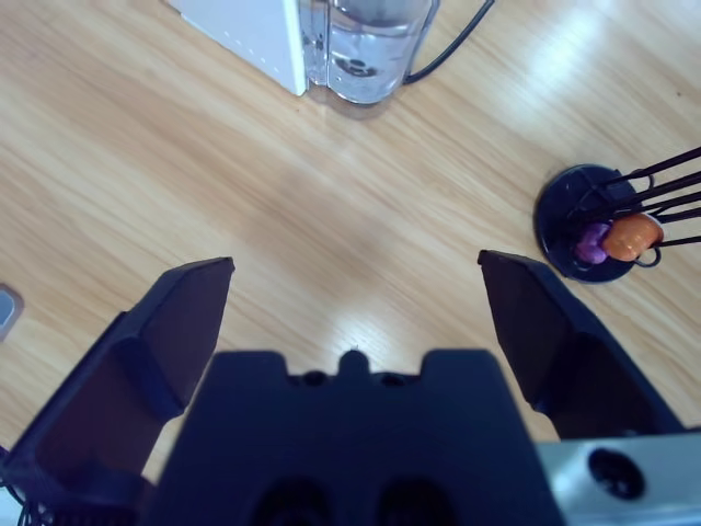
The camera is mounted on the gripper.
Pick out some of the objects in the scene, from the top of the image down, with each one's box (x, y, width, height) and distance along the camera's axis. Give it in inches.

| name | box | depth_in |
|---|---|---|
| gray plastic object | [300, 0, 140, 104] | 8.2 |
| white coffee machine | [169, 0, 325, 104] | 8.2 |
| black wire capsule holder | [568, 147, 133, 120] | 9.9 |
| orange coffee capsule | [601, 213, 63, 49] | 9.2 |
| gray plastic object | [0, 284, 24, 58] | 9.7 |

